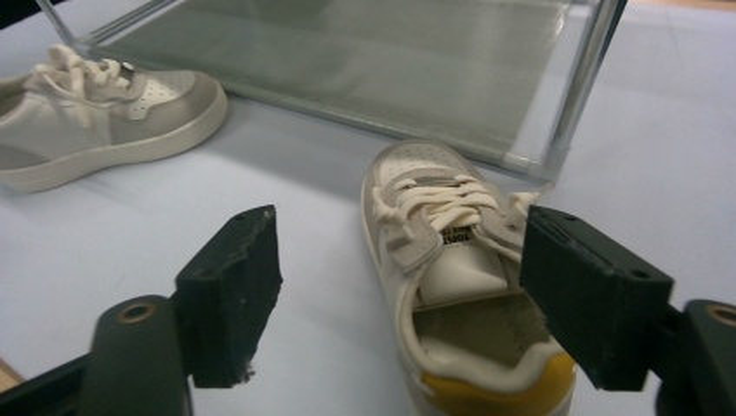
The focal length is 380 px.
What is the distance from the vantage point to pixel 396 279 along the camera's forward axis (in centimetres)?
13.8

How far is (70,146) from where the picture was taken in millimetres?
249

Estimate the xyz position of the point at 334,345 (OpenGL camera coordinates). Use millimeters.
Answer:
(-16, -66, -181)

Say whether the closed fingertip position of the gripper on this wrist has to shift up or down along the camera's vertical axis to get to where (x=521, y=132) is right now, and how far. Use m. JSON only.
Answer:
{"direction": "up", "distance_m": 0.059}

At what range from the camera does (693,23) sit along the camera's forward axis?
1.087 ft

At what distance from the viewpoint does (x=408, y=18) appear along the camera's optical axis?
1.252 ft

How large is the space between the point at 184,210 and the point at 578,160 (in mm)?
258

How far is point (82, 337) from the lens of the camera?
19.4 centimetres

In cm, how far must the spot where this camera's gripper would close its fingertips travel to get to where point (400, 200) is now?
4.6

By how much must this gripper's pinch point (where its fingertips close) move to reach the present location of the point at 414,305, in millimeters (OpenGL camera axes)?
(9, -32, -36)

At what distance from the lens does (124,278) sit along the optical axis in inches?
8.47

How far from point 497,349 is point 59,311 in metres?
0.226

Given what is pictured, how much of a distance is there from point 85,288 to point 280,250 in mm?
111

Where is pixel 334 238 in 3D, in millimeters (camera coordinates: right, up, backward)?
(-19, -18, -221)

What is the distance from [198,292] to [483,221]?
0.105 m

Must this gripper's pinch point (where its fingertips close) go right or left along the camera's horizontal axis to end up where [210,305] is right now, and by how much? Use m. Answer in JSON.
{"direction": "left", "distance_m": 0.036}

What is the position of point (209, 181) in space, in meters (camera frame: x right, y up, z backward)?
(-0.109, 0.018, -0.260)

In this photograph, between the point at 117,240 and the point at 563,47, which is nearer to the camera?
the point at 117,240

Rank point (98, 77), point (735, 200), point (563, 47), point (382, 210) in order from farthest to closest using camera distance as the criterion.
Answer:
point (563, 47)
point (98, 77)
point (735, 200)
point (382, 210)

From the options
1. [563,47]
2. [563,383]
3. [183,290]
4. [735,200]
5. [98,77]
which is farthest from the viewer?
[563,47]

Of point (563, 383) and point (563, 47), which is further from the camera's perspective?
point (563, 47)

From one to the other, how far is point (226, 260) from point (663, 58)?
1.246 feet

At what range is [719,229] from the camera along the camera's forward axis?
204 millimetres

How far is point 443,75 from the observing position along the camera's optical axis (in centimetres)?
31.4

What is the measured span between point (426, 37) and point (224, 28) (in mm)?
216

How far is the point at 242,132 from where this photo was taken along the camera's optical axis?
29.0 cm

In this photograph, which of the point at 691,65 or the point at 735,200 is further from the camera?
the point at 691,65
